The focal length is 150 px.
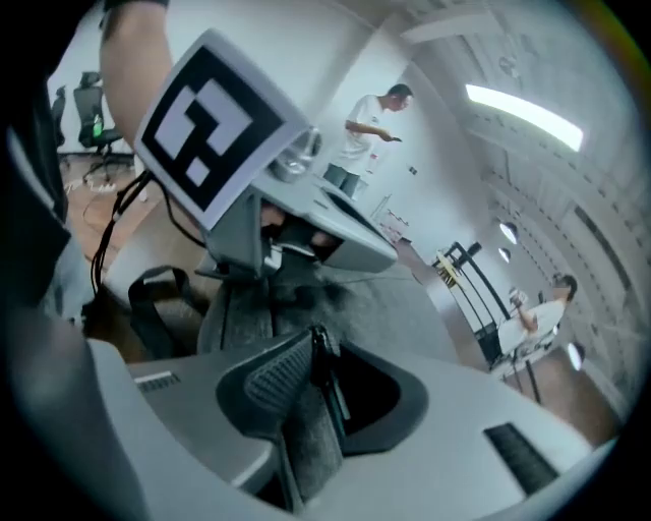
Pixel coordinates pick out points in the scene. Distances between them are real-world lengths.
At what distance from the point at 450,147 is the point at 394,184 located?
1347 millimetres

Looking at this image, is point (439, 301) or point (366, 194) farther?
point (366, 194)

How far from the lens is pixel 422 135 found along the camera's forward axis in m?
1.815

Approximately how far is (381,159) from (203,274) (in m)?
2.742

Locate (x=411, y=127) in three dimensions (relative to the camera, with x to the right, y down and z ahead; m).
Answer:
(1.313, -2.017, 1.723)

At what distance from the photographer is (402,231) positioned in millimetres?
3211

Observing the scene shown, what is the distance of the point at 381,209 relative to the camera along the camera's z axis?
2.823 meters

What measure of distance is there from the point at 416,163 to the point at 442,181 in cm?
88.1

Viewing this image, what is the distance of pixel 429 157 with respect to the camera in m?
2.100

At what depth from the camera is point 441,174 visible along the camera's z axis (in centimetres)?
236.9

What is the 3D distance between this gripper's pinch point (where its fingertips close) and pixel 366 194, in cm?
282.7

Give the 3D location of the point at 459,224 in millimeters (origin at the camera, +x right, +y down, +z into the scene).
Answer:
(3806, -995, 3485)

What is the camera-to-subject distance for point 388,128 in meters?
1.744

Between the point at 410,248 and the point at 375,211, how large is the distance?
1.786 m

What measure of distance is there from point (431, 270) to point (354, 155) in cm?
130.8

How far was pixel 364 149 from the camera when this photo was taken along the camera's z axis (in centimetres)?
133.1

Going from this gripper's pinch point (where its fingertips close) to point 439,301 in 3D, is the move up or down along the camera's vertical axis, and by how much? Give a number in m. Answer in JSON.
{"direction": "down", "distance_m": 0.150}

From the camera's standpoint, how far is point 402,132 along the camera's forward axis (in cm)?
178.8

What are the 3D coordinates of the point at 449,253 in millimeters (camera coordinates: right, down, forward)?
(2046, -89, 2132)

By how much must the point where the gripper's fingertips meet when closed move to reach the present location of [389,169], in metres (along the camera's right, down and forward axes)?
(1.071, -1.563, 2.138)

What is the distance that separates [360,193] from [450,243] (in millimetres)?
3756

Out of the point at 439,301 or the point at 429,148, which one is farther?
the point at 429,148

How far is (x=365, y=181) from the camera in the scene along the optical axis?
235.1 cm
